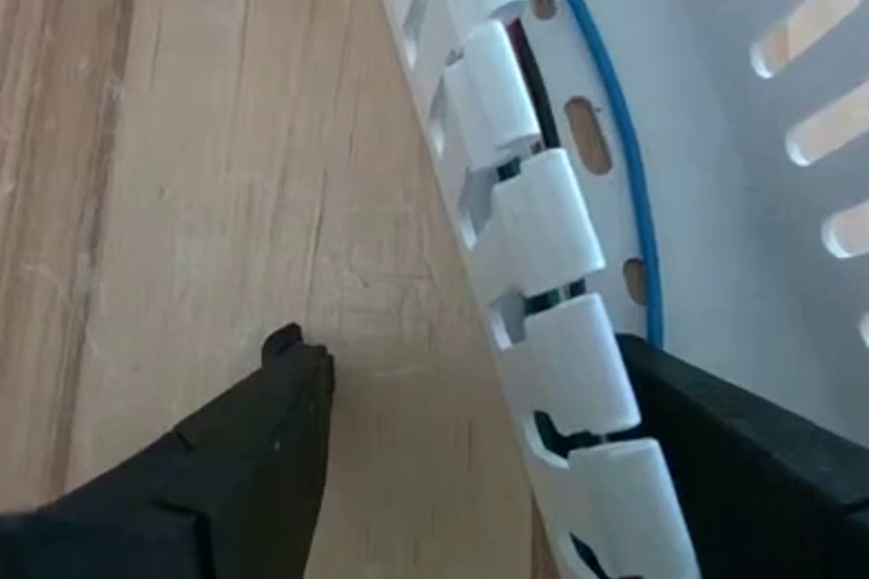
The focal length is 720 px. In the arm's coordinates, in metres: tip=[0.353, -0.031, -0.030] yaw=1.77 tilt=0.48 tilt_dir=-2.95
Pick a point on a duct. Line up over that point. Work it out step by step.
Duct: pixel (555, 327)
Going straight down, the gripper lands at: (479, 377)
Gap right in the image ≈ 0.006 m
Gap up in the image ≈ 0.007 m
Image right, in the arm's axes = (cos(yaw), sin(yaw)) = (cos(1.77), sin(1.77)) = (-0.198, 0.980)
Image up, in the arm's axes = (-sin(yaw), cos(yaw)) = (-0.980, -0.198)
Move = gap right × image right + gap up × image up = 0.006 × (-0.198, 0.980) + 0.007 × (-0.980, -0.198) = (-0.008, 0.004) m
Target = tip + move = (0.353, -0.031) + (-0.008, 0.004) = (0.345, -0.027) m
Distance to move = √((-0.008)² + 0.004²) = 0.009 m
Lined up before the move (within 0.02 m)? 0.009 < 0.02, so yes
